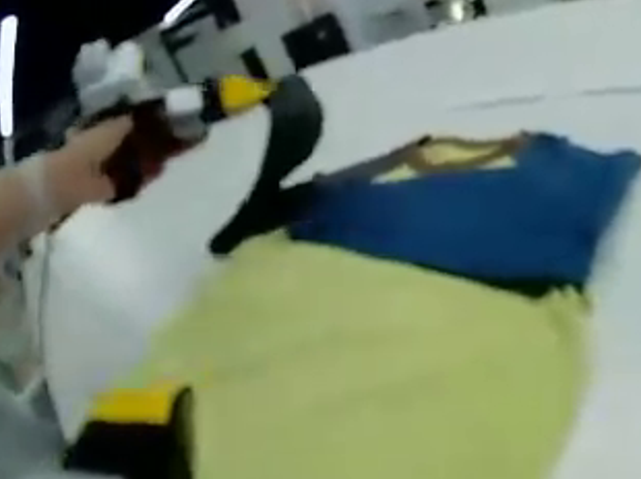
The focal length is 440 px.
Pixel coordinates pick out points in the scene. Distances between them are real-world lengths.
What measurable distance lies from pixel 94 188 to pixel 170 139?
8.9cm

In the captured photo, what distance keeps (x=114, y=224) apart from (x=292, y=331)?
2.612ft

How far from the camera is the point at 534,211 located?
27.5 cm

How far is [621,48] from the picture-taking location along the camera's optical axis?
44.6 centimetres

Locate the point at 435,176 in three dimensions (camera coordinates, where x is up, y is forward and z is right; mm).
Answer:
(58, 385, 105)

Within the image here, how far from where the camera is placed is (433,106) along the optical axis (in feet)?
1.85

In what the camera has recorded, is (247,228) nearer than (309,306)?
No

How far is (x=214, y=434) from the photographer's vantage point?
0.877ft

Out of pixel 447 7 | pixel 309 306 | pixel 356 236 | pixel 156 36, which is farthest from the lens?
pixel 156 36

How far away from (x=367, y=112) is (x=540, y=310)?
532mm

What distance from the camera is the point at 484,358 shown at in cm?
21.2

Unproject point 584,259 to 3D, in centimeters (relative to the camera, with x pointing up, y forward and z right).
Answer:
(-1.4, 21.2, 14.7)

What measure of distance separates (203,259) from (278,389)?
0.28m

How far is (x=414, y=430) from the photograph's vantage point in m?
0.20

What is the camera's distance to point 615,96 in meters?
0.36

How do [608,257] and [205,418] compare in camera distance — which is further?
[205,418]

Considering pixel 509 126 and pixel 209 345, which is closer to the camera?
pixel 209 345

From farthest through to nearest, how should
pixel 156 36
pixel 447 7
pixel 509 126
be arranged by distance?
1. pixel 156 36
2. pixel 447 7
3. pixel 509 126

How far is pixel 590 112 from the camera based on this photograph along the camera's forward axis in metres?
0.36

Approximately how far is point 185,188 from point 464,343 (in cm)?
73.4

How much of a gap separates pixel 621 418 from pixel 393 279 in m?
0.18

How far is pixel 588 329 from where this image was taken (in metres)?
0.19

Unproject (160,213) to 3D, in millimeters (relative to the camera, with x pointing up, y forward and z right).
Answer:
(42, 799, -313)
